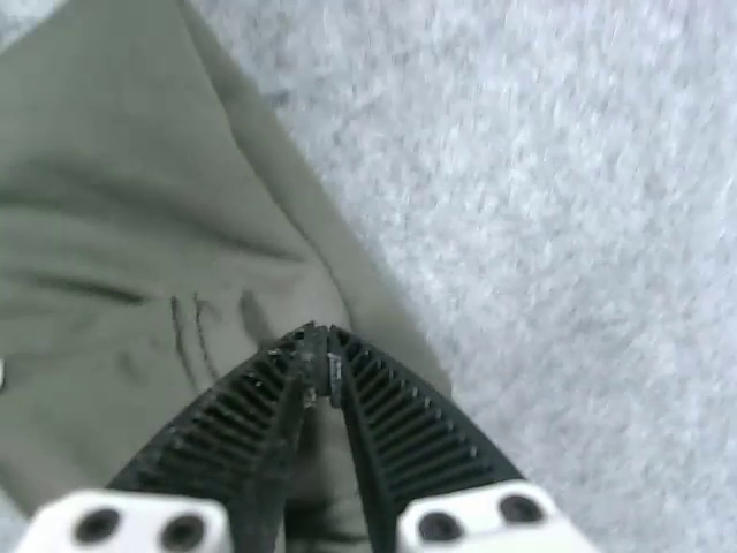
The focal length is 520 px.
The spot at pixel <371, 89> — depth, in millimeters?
159 millimeters or so.

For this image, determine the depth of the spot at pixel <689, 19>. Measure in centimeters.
Approximately 16.6 centimeters.

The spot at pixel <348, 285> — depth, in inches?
6.4 inches, roughly.

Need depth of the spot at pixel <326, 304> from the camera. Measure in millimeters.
About 158 millimeters from the camera.

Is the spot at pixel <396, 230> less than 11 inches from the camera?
Yes

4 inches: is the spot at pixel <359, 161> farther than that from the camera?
Yes

